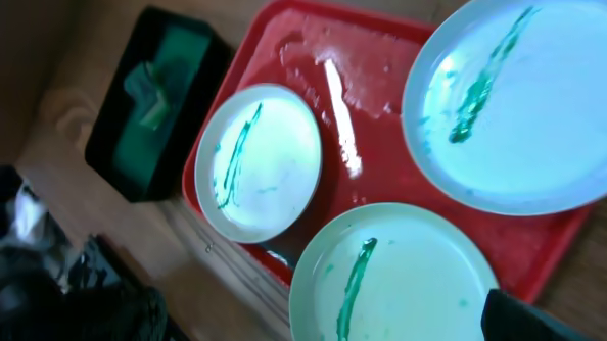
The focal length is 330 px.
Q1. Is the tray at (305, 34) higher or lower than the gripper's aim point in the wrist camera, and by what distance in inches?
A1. up 2.7 inches

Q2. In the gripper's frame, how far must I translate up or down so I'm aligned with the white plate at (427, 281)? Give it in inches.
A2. down 5.1 inches

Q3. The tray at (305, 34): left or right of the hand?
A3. left

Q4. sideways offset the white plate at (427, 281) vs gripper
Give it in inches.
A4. right 3.6 inches

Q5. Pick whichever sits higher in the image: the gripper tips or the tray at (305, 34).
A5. the tray at (305, 34)

